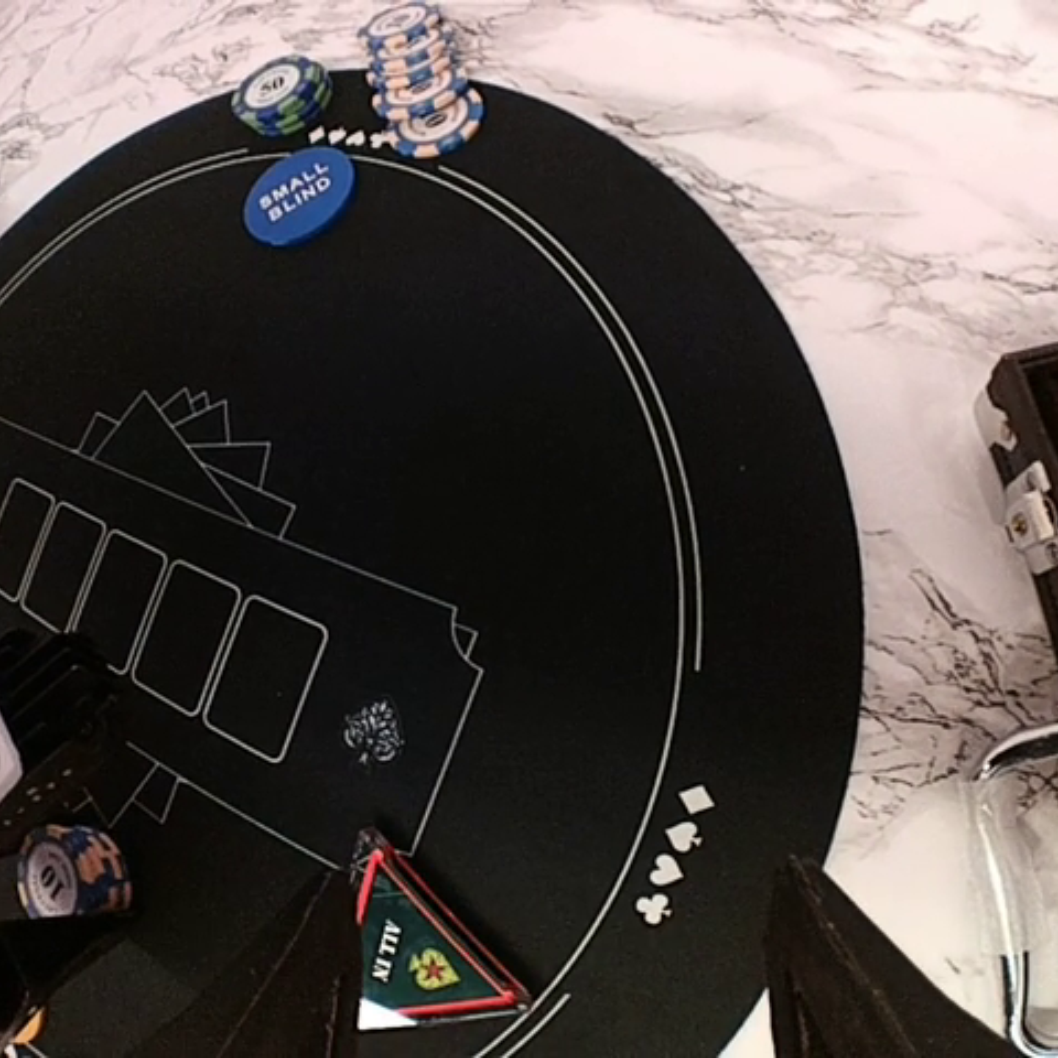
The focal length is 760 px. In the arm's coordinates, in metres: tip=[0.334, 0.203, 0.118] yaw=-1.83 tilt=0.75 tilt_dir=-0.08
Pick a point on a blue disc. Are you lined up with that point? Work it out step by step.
Blue disc: pixel (300, 195)
Where the gripper would land if lowered straight down: (628, 824)
Gap right in the picture ≈ -0.116 m
Gap up in the picture ≈ 0.225 m
Picture right, in the arm's axes = (cos(yaw), sin(yaw)) = (cos(-1.83), sin(-1.83)) = (-0.256, -0.967)
Picture up, in the arm's axes = (-sin(yaw), cos(yaw)) = (0.967, -0.256)
Move = gap right * picture right + gap up * picture up = -0.116 * (-0.256, -0.967) + 0.225 * (0.967, -0.256) = (0.247, 0.055) m
Target = tip + move = (0.334, 0.203) + (0.247, 0.055) = (0.581, 0.258) m
Distance to move = sqrt(0.247^2 + 0.055^2) = 0.253 m
Lined up (within 0.02 m)? 0.253 >= 0.02, so no
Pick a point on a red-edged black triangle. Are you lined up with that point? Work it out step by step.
Red-edged black triangle: pixel (422, 964)
Where the gripper would land if lowered straight down: (628, 824)
Gap right in the picture ≈ -0.058 m
Gap up in the picture ≈ -0.041 m
Picture right, in the arm's axes = (cos(yaw), sin(yaw)) = (cos(-1.83), sin(-1.83)) = (-0.256, -0.967)
Picture up, in the arm's axes = (-sin(yaw), cos(yaw)) = (0.967, -0.256)
Move = gap right * picture right + gap up * picture up = -0.058 * (-0.256, -0.967) + (-0.041) * (0.967, -0.256) = (-0.025, 0.067) m
Target = tip + move = (0.334, 0.203) + (-0.025, 0.067) = (0.309, 0.270) m
Distance to move = sqrt((-0.025)^2 + 0.067^2) = 0.072 m
Lined up (within 0.02 m)? 0.072 >= 0.02, so no
